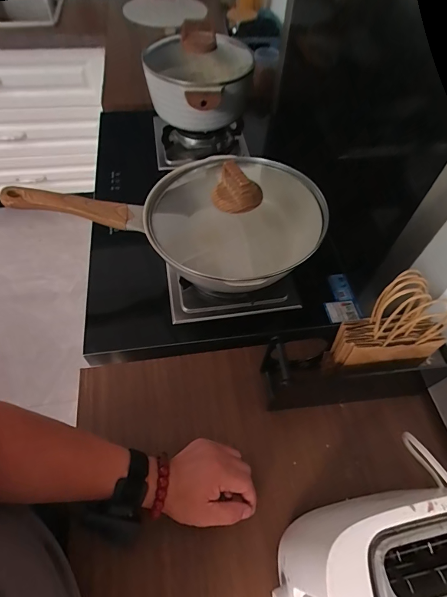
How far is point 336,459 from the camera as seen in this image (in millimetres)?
481

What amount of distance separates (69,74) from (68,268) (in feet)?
2.739

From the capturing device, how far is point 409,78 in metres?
0.752

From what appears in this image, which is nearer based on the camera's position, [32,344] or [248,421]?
[248,421]

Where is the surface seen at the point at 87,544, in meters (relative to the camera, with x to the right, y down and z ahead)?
(-0.156, 0.282, 0.392)

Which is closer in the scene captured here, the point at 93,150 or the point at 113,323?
the point at 113,323

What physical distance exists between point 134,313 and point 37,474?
0.437 metres

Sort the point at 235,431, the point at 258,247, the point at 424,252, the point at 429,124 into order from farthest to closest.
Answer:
the point at 429,124 > the point at 258,247 > the point at 235,431 > the point at 424,252

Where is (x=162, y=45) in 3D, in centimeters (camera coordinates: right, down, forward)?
(-13.4, -55.1, 74.6)

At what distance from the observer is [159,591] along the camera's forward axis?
0.395 metres

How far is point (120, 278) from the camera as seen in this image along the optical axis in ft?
2.567

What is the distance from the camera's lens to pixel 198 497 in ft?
1.292

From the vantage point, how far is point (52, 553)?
1.194ft

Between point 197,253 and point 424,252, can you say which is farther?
point 197,253

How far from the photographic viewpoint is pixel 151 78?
0.750m

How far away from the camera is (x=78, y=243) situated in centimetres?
158.6

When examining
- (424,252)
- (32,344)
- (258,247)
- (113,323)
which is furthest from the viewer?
(32,344)

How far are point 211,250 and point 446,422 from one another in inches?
17.74

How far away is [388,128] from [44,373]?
1446 mm

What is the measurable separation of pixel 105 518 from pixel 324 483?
0.284m

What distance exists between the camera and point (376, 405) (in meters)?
0.519

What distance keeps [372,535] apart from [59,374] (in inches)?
53.56

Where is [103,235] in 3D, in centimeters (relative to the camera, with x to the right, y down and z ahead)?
(-25.2, -13.1, 71.8)
